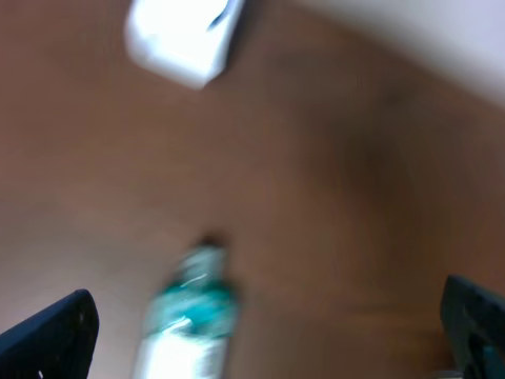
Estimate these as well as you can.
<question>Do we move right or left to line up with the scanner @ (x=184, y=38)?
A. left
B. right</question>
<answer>A</answer>
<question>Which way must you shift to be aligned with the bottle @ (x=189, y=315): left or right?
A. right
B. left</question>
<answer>B</answer>
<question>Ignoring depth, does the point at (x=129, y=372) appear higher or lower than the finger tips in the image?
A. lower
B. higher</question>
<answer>A</answer>
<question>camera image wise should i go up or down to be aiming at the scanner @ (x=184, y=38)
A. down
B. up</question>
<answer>B</answer>
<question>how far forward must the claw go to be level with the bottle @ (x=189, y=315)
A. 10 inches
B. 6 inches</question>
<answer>B</answer>
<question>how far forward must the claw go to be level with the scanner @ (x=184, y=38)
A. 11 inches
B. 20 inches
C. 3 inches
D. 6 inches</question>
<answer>A</answer>
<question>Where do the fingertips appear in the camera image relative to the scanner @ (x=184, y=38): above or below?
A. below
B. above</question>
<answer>A</answer>
